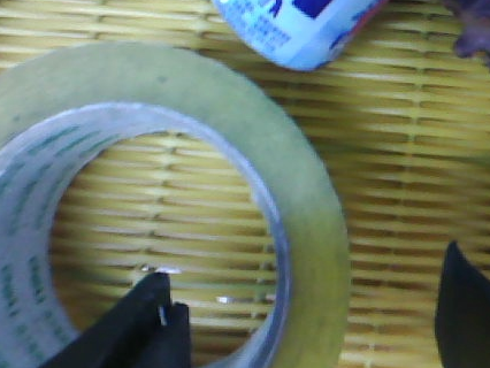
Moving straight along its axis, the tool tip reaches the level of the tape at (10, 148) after 3.1 centimetres.
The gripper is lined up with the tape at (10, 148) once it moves 7.3 centimetres left and 2.4 centimetres up.
